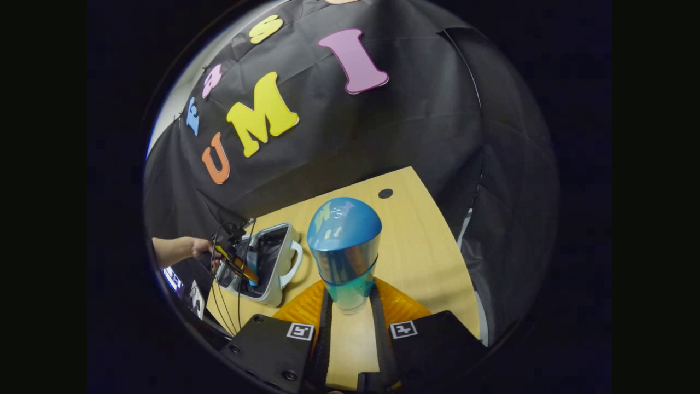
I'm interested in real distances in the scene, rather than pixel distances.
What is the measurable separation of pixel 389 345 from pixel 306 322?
50 mm

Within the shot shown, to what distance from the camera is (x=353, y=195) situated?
729mm

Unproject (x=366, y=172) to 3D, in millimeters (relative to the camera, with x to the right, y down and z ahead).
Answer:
(85, -208, 766)

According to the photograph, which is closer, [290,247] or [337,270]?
[337,270]

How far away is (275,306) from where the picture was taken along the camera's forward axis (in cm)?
41.7

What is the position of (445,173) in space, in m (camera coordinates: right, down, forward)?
(0.464, -0.214, 0.738)

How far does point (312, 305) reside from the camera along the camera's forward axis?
0.10 meters

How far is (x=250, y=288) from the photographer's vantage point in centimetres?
48.5

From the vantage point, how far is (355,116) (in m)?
0.60

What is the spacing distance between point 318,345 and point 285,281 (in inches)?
16.91

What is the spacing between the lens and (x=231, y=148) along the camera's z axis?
2.184 feet

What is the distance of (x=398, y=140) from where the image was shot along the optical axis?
654 millimetres

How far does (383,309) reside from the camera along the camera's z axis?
0.10 m

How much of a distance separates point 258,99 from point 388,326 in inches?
33.98

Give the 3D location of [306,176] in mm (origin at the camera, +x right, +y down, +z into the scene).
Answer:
(-184, -193, 787)

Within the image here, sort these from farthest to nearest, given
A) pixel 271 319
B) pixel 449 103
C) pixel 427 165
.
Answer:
pixel 427 165
pixel 449 103
pixel 271 319

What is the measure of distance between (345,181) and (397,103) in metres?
0.45

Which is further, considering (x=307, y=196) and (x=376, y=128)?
(x=307, y=196)

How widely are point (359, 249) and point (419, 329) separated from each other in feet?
0.20

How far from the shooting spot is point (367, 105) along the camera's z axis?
0.56 metres

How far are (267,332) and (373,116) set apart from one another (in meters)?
0.73

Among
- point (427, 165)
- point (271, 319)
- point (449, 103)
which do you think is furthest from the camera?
point (427, 165)

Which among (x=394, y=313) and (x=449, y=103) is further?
(x=449, y=103)
